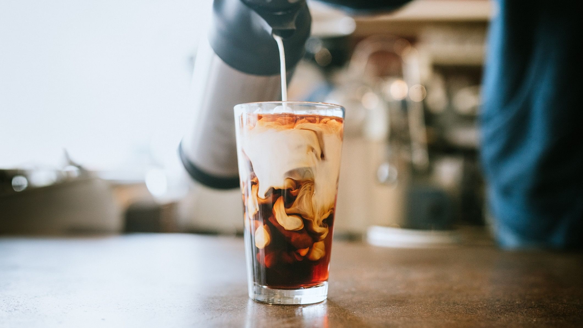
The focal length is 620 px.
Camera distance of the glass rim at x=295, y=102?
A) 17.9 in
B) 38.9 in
A

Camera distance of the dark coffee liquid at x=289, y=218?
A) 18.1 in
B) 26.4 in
A

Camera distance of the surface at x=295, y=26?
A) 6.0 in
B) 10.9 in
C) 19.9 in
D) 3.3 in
C

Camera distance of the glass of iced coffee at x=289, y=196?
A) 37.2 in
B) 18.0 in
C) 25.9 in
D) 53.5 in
B

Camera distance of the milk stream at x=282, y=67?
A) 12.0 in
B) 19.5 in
B

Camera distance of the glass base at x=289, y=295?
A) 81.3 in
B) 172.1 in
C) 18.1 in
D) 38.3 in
C

